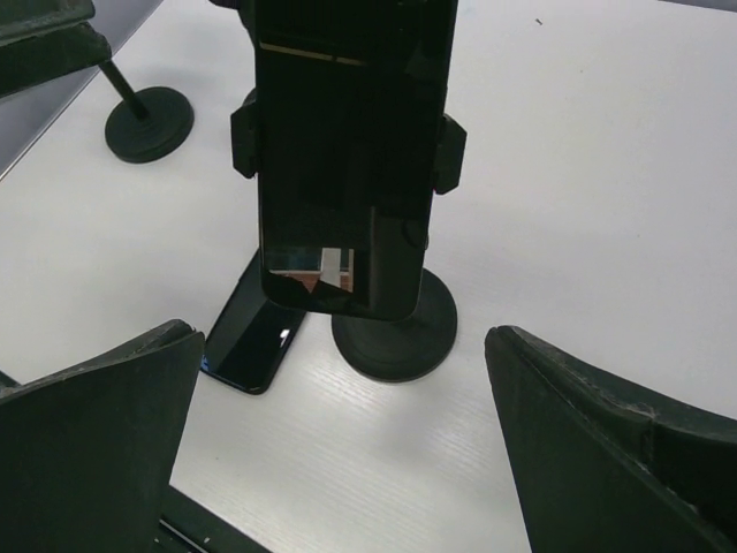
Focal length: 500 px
### What is the distance between the point at (442, 497) and the glossy black phone screen at (343, 151), measured point to point?
30.1 centimetres

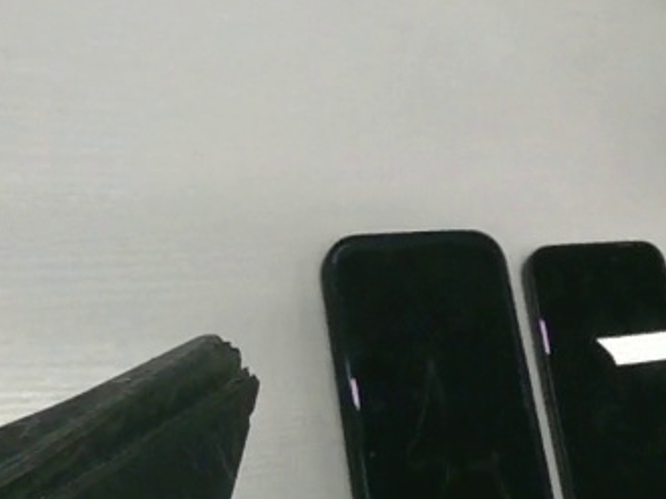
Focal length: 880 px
### What is the distance between the point at (397, 57) and the point at (586, 45), measured point to point?
10.3 centimetres

